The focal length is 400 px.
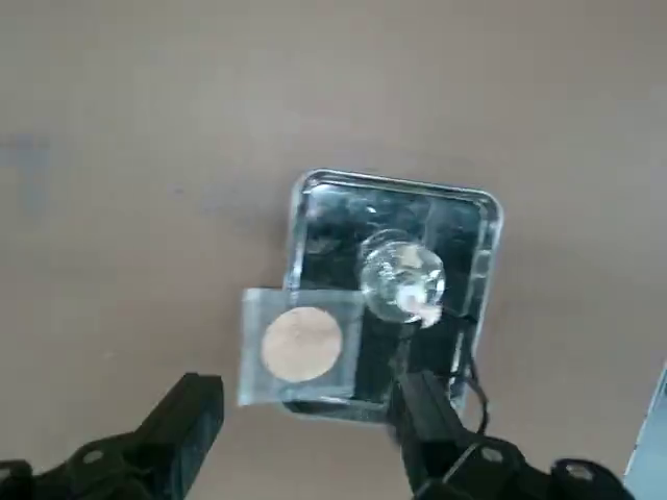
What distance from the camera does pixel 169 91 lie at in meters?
0.39

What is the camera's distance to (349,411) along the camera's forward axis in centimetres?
44.7

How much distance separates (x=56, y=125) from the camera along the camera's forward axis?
1.309 feet

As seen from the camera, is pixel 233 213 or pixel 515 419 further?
pixel 515 419

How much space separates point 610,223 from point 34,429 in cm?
67.4

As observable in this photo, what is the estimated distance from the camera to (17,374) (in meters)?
0.45

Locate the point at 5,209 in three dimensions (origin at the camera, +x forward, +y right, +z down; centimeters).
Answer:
(41.5, -34.4, -4.6)

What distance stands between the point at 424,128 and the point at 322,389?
0.29 meters

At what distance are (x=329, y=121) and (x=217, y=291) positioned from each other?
0.21 metres

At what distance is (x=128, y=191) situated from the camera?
1.346 feet

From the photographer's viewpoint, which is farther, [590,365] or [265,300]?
[590,365]

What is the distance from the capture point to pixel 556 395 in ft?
1.47

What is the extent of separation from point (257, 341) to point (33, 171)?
0.943 ft

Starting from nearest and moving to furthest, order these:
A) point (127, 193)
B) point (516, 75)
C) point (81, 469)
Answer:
point (81, 469) → point (516, 75) → point (127, 193)

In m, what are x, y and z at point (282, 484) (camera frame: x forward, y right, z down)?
(0.473, -0.064, 0.273)

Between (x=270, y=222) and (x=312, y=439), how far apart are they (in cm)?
25.3

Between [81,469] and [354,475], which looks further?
[354,475]

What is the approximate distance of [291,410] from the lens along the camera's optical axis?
0.44 metres

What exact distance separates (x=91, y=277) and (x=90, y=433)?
0.19 metres

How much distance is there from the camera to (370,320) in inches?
17.00

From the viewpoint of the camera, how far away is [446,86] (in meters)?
0.39

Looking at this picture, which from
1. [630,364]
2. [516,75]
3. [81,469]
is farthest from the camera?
[630,364]

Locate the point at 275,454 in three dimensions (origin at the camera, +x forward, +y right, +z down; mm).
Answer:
(465, -71, 233)
